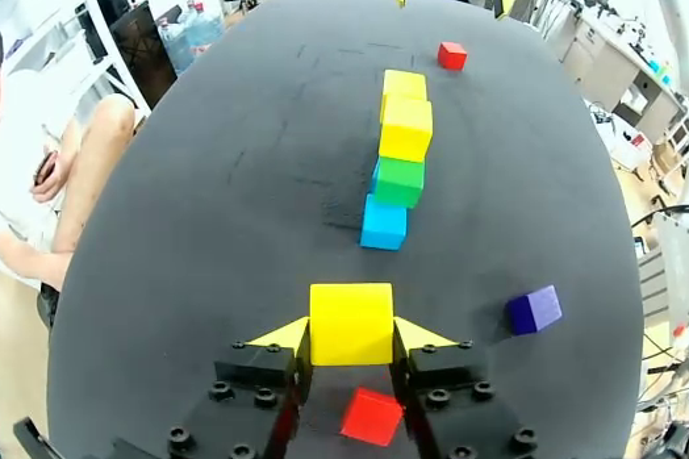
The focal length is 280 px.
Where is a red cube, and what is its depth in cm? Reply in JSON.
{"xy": [374, 413], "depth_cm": 13.6}
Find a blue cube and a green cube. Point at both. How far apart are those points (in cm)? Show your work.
Blue cube: at (385, 222), depth: about 19.3 cm
Green cube: at (397, 178), depth: about 17.6 cm
Offset in the image plane: about 3.0 cm
Depth offset = 19.3 - 17.6 = 1.7 cm
Distance = sqrt(offset in the image plane^2 + depth offset^2) = sqrt(3.0^2 + 1.7^2) = 3.4 cm
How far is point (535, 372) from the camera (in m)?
0.165
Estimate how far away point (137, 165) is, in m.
0.252
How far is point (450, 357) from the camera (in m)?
0.070
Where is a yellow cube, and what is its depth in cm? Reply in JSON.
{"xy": [351, 316], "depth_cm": 9.9}
